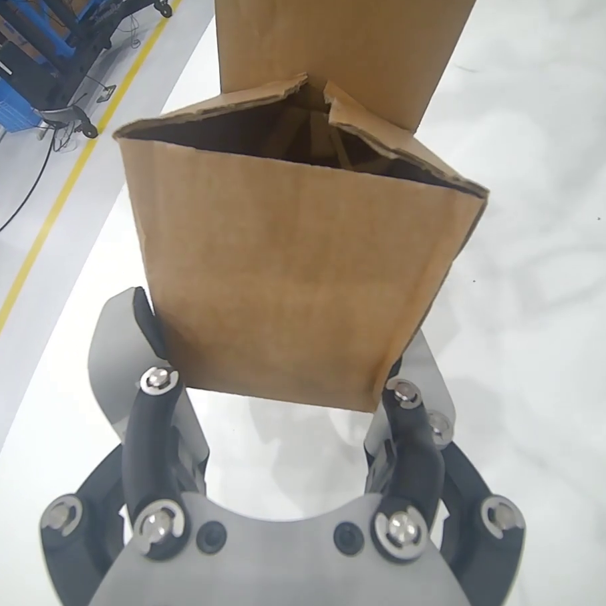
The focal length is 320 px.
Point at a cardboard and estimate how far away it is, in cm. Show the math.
Pixel: (301, 232)
Opposite edges: (123, 160), (420, 322)
Span in pixels = √((420 − 123)² + (322 − 160)²) = 338 px
Physical span ≈ 8.7 cm
Depth = focal length × physical span ÷ span in pixels = 320 × 8.7 ÷ 338 = 8.2 cm
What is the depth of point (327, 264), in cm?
8.3
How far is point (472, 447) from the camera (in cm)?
14.7
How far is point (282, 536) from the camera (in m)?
0.06
